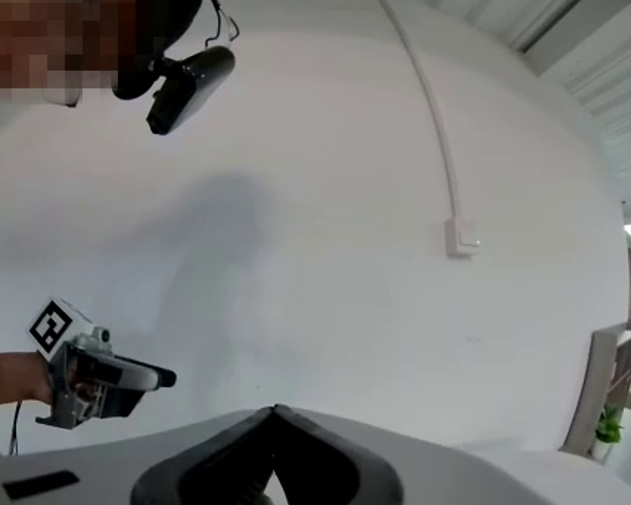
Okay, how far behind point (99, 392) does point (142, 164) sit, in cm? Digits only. 29
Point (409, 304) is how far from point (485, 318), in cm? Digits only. 26
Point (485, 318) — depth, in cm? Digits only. 54
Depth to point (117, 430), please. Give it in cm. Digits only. 32
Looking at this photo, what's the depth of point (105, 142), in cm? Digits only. 43
